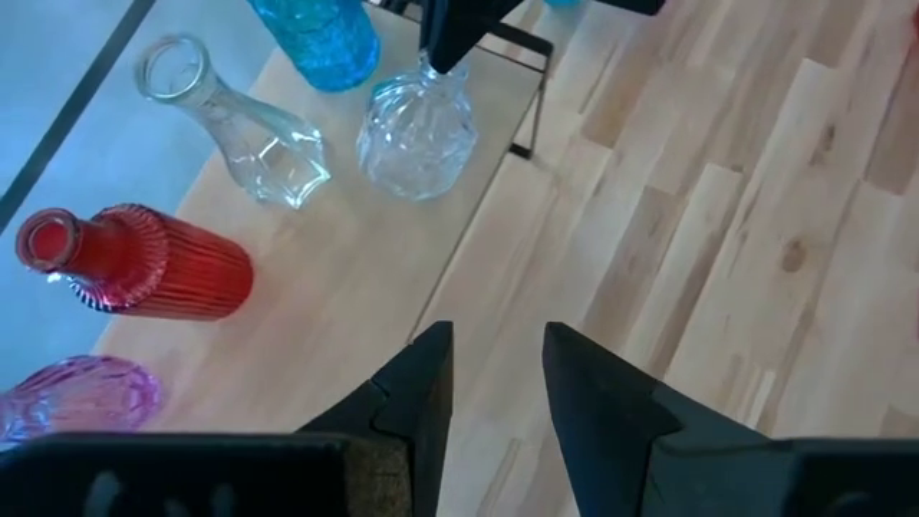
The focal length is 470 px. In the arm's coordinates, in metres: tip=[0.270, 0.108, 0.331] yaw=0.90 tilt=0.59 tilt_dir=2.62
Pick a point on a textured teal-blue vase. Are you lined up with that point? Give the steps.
Textured teal-blue vase: pixel (323, 35)
Going straight down, the gripper lands at: (511, 365)
Gap right in the image ≈ -0.110 m
Gap up in the image ≈ 0.196 m
Image right, in the arm's axes = (cos(yaw), sin(yaw)) = (cos(0.90), sin(0.90)) = (0.622, 0.783)
Image up, in the arm's axes = (-sin(yaw), cos(yaw)) = (-0.783, 0.622)
Move = gap right × image right + gap up × image up = -0.110 × (0.622, 0.783) + 0.196 × (-0.783, 0.622) = (-0.222, 0.036) m
New position = tip + move = (0.270, 0.108) + (-0.222, 0.036) = (0.048, 0.144) m
Distance to move = √((-0.222)² + 0.036²) = 0.225 m
Lined up (within 0.02 m)? 0.225 ≥ 0.02, so no
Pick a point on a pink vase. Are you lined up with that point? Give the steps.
Pink vase: pixel (72, 399)
Going straight down, the gripper lands at: (511, 365)
Gap right in the image ≈ -0.237 m
Gap up in the image ≈ -0.022 m
Image right, in the arm's axes = (cos(yaw), sin(yaw)) = (cos(0.90), sin(0.90)) = (0.622, 0.783)
Image up, in the arm's axes = (-sin(yaw), cos(yaw)) = (-0.783, 0.622)
Move = gap right × image right + gap up × image up = -0.237 × (0.622, 0.783) + (-0.022) × (-0.783, 0.622) = (-0.130, -0.199) m
New position = tip + move = (0.270, 0.108) + (-0.130, -0.199) = (0.140, -0.091) m
Distance to move = √((-0.130)² + (-0.199)²) = 0.238 m
Lined up (within 0.02 m)? 0.238 ≥ 0.02, so no
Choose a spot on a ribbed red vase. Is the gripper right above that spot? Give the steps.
Ribbed red vase: pixel (144, 266)
Going straight down, the gripper lands at: (511, 365)
Gap right in the image ≈ -0.183 m
Gap up in the image ≈ 0.045 m
Image right, in the arm's axes = (cos(yaw), sin(yaw)) = (cos(0.90), sin(0.90)) = (0.622, 0.783)
Image up, in the arm's axes = (-sin(yaw), cos(yaw)) = (-0.783, 0.622)
Move = gap right × image right + gap up × image up = -0.183 × (0.622, 0.783) + 0.045 × (-0.783, 0.622) = (-0.149, -0.115) m
New position = tip + move = (0.270, 0.108) + (-0.149, -0.115) = (0.121, -0.007) m
Distance to move = √((-0.149)² + (-0.115)²) = 0.188 m
Lined up (within 0.02 m)? 0.188 ≥ 0.02, so no
